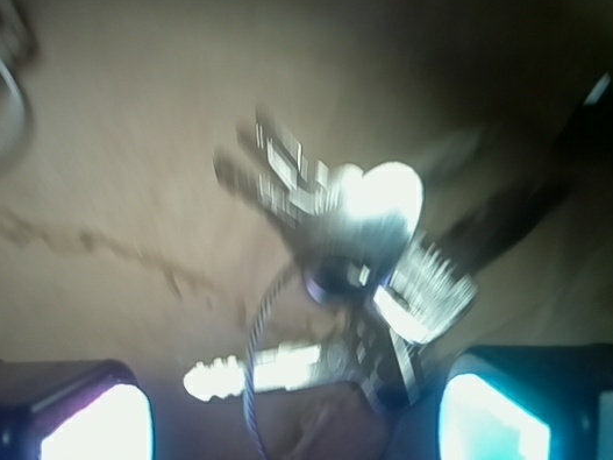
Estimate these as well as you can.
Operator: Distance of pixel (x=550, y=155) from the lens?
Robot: Pixel (x=550, y=155) lies at roughly 10.0 cm from the camera.
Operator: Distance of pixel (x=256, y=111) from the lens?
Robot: Pixel (x=256, y=111) lies at roughly 9.8 cm from the camera.
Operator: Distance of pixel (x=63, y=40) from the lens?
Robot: Pixel (x=63, y=40) lies at roughly 9.2 cm from the camera.
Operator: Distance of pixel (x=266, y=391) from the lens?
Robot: Pixel (x=266, y=391) lies at roughly 8.8 cm from the camera.
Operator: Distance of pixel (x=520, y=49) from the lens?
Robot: Pixel (x=520, y=49) lies at roughly 9.8 cm from the camera.
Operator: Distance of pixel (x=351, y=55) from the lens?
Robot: Pixel (x=351, y=55) lies at roughly 10.1 cm from the camera.
